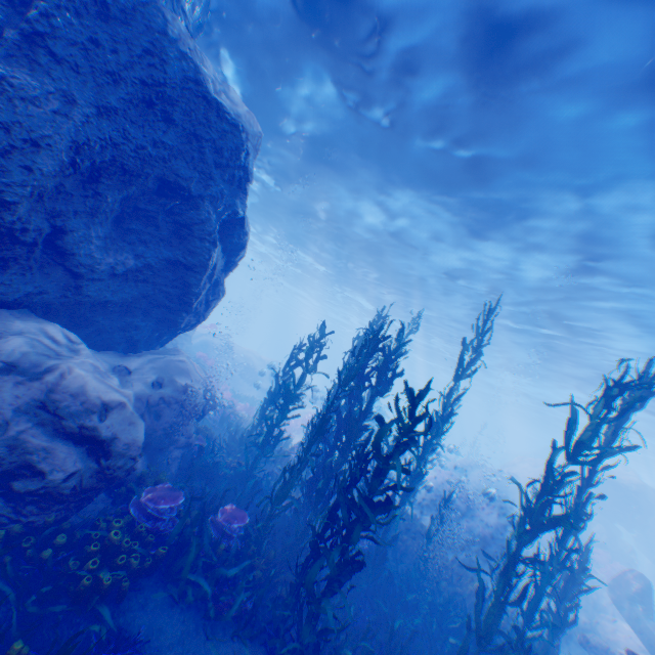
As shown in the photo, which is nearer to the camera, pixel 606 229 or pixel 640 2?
pixel 640 2

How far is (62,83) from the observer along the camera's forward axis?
217 inches

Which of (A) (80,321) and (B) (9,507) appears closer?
(B) (9,507)

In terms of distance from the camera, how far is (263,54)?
10266mm

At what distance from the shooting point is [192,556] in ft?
18.2

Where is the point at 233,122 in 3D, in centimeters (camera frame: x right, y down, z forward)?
(-216, -472, 754)

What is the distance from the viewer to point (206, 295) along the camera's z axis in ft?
32.6

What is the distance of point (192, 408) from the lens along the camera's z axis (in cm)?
862

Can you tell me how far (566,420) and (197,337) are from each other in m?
24.5

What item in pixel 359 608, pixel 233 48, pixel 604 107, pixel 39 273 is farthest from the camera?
pixel 233 48

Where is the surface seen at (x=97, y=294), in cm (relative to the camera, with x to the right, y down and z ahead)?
(-518, -75, 739)

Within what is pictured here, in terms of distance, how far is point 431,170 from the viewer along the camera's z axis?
11.3 meters

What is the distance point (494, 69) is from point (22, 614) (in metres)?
13.1

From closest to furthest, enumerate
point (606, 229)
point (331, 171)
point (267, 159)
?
point (606, 229), point (331, 171), point (267, 159)

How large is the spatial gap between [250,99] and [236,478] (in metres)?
13.5

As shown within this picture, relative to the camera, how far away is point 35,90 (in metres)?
5.21

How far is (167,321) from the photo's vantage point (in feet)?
30.6

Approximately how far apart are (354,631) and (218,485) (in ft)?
15.3

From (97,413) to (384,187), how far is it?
1256 centimetres

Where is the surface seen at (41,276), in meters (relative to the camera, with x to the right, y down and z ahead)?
(-5.65, -1.00, 6.47)

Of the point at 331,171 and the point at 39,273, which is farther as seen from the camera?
the point at 331,171

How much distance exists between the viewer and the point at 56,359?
236 inches

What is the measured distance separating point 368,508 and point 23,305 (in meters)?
7.46
